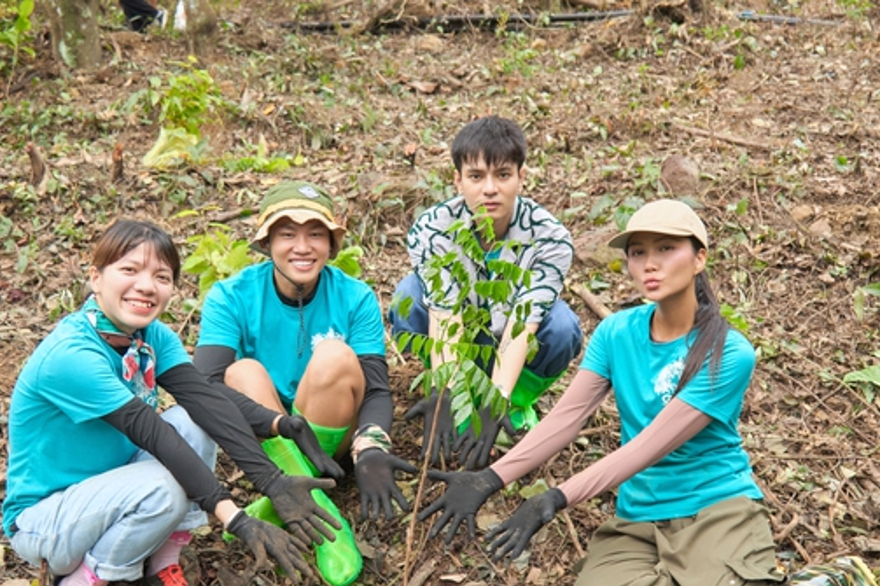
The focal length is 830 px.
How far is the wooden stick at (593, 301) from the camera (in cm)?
457.4
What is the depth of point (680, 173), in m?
5.352
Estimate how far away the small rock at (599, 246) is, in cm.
491.8
